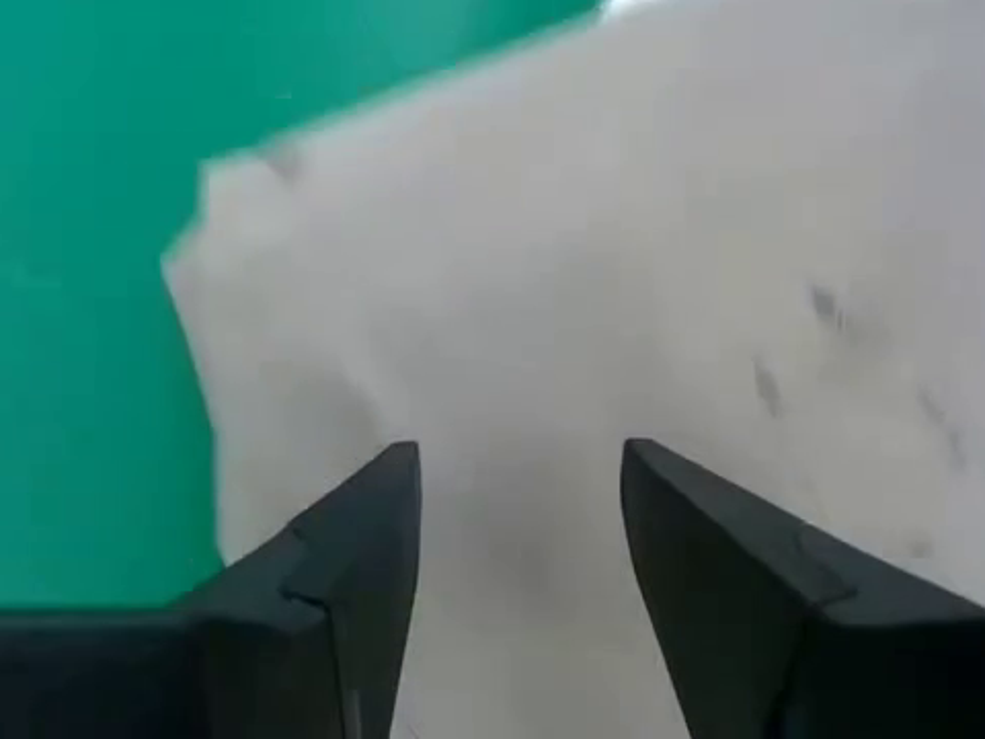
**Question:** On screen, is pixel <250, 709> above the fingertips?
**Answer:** No.

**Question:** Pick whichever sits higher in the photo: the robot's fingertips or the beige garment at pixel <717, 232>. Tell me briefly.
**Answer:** In the photo, the beige garment at pixel <717, 232> appears higher than the robot's fingertips.

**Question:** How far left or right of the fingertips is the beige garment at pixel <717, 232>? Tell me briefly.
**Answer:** That's 48 mm right.

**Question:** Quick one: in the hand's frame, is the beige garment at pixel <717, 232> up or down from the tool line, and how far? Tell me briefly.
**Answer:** Move the gripper 32 mm up.

